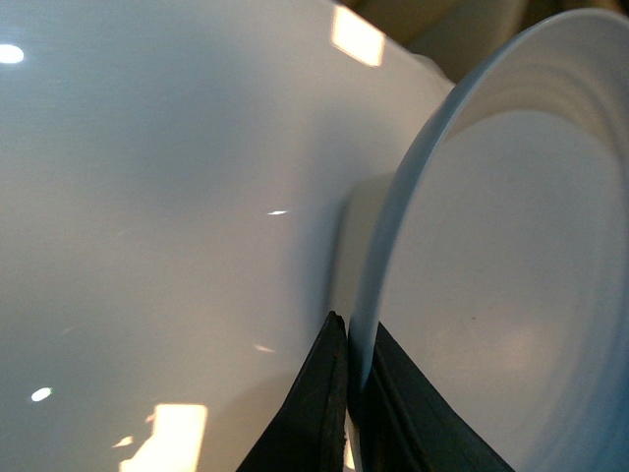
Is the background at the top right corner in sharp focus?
No, the background in the top right corner is blurry.
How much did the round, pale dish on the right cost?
can't tell from the photo
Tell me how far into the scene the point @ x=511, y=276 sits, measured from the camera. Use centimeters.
About 14.7 centimetres.
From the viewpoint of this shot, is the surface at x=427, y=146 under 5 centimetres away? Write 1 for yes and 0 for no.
0
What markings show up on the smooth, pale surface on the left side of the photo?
bright, shiny reflections
